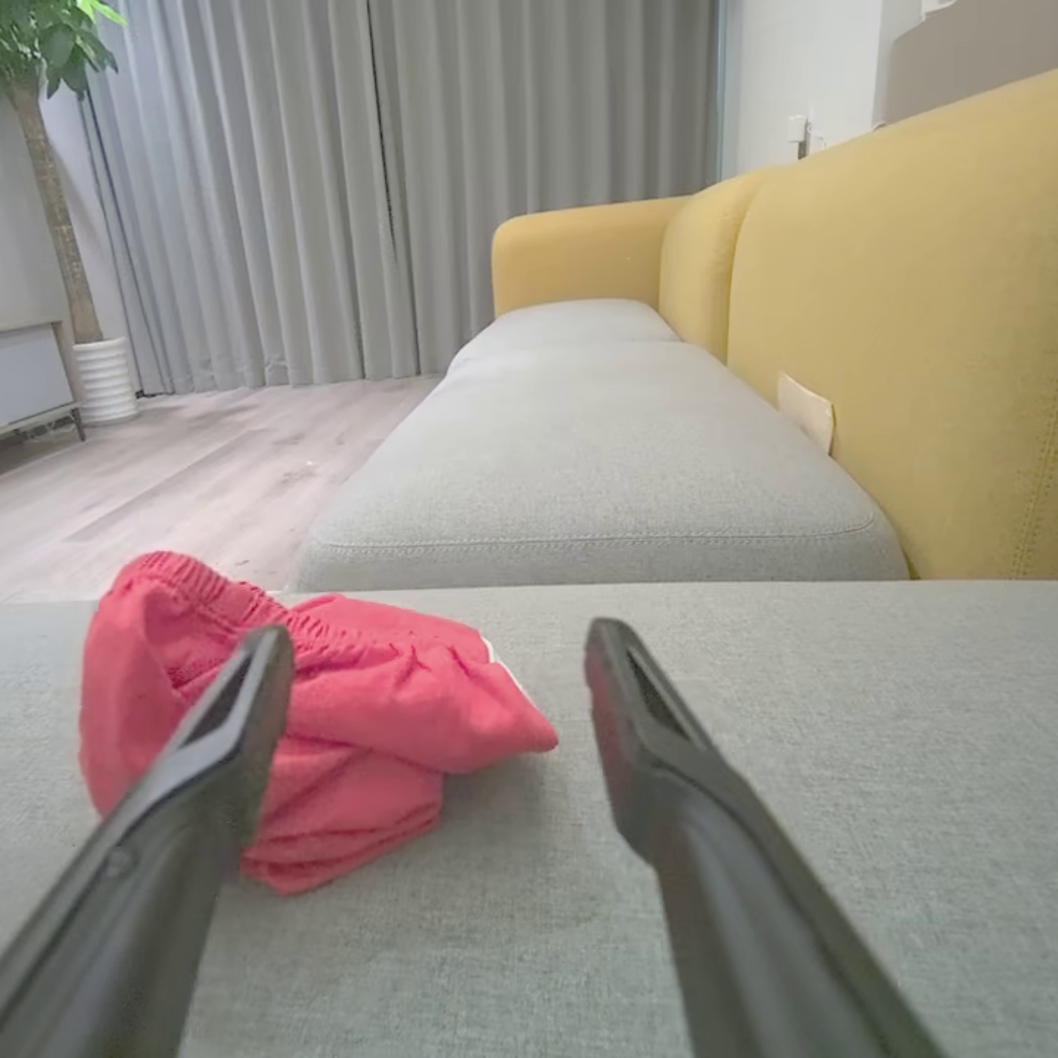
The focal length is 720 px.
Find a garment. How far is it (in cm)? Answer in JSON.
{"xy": [410, 707], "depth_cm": 22.7}
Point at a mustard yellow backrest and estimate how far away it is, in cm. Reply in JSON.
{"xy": [1051, 274], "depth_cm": 46.6}
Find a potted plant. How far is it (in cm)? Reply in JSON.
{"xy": [25, 46], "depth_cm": 280.0}
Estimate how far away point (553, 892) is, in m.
0.230
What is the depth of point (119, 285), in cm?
388.2
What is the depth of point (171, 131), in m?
3.521
